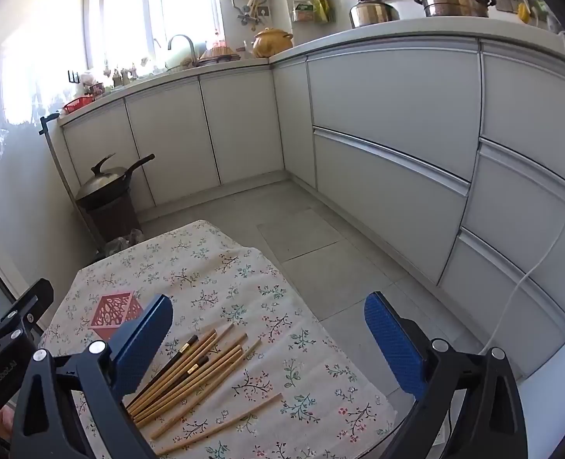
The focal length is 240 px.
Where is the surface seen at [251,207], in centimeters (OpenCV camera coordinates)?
(-16.7, -12.0, 129.1)

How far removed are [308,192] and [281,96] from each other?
57.0 cm

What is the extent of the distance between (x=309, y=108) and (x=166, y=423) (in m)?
1.122

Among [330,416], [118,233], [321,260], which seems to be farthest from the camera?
[118,233]

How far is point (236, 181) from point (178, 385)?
1.231 metres

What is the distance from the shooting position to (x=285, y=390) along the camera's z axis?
27.8 cm

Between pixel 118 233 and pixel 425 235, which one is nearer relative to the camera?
pixel 425 235

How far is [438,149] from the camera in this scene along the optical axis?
462mm

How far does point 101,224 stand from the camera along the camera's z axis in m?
0.900

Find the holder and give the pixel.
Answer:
[115,309]

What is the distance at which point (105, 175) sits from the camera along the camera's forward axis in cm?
85.4

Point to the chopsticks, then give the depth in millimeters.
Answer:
[196, 373], 297 millimeters

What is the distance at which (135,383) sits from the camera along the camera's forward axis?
0.063 metres

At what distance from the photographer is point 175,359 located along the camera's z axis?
317 mm

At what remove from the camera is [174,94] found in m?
0.990

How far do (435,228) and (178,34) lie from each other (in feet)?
5.620

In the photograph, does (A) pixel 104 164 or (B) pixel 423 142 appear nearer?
(B) pixel 423 142

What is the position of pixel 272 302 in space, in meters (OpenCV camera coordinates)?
(-0.018, 0.131, 0.414)

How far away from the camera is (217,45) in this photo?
52.48 inches
